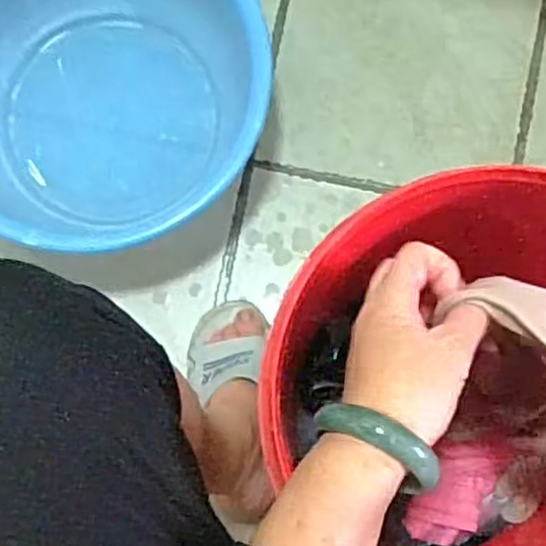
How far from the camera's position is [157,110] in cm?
87.8

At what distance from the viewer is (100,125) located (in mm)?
882

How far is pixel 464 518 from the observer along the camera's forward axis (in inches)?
25.07

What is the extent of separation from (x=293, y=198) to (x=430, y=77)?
21.5 cm

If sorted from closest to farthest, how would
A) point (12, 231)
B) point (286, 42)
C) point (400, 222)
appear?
point (400, 222) → point (12, 231) → point (286, 42)

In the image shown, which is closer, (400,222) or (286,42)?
(400,222)

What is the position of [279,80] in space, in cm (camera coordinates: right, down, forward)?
(0.9, -21.7, 87.7)

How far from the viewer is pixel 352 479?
12.47 inches

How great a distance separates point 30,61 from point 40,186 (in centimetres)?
15.0

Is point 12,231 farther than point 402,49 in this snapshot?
No

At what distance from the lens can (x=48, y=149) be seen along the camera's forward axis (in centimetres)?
87.1

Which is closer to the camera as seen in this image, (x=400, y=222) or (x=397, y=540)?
(x=400, y=222)

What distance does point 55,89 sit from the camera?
2.946ft

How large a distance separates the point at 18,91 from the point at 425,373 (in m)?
0.692

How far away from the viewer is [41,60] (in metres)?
0.890

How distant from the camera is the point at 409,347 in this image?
0.358 meters

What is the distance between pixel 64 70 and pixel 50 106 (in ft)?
0.154

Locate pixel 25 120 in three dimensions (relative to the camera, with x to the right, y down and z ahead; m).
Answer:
(-0.285, -0.171, 0.879)

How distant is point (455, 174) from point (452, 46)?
464mm

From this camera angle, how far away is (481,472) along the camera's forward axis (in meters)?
0.656

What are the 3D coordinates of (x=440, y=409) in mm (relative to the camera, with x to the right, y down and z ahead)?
(83, 68, 349)

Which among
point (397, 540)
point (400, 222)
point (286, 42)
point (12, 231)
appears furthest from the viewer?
point (286, 42)

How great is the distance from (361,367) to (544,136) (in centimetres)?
59.1
